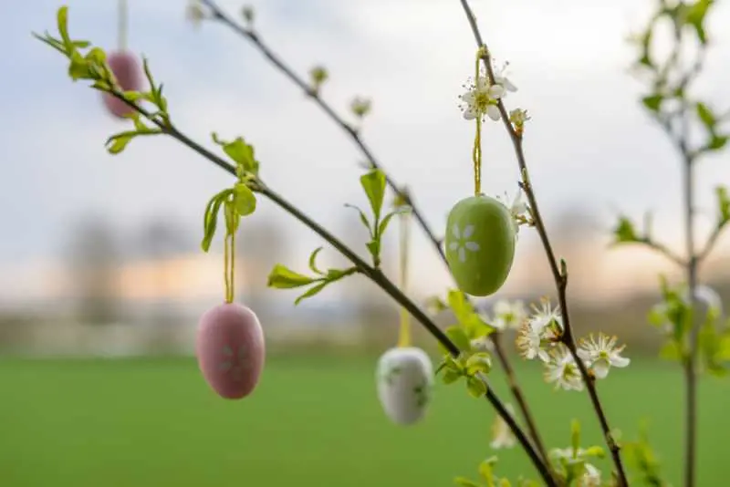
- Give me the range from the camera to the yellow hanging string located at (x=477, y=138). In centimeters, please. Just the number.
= 52.3
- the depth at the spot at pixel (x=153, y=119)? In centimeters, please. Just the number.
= 54.1
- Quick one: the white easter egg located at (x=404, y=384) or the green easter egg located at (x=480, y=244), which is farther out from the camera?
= white easter egg
